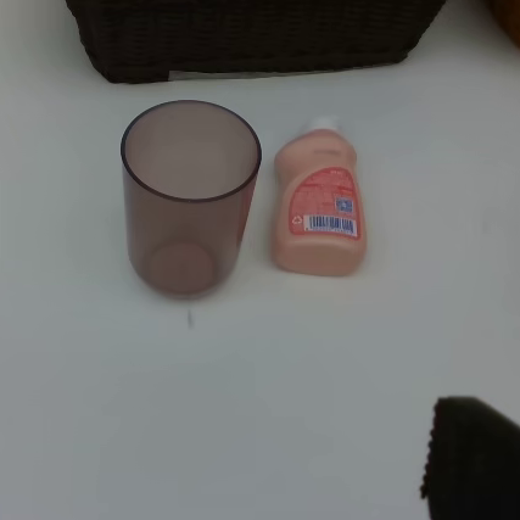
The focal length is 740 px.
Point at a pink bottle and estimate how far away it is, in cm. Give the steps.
Location: (319, 235)
Endpoints: (279, 197), (359, 197)
Size in pixels = 359 − 279 = 80 px
True size ≈ 4.7 cm
Depth = focal length × true size / size in pixels = 740 × 4.7 / 80 = 43.5 cm
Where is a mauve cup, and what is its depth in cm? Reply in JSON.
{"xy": [190, 152], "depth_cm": 37.6}
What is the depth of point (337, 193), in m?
0.44
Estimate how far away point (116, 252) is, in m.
0.44
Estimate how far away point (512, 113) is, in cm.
52.9
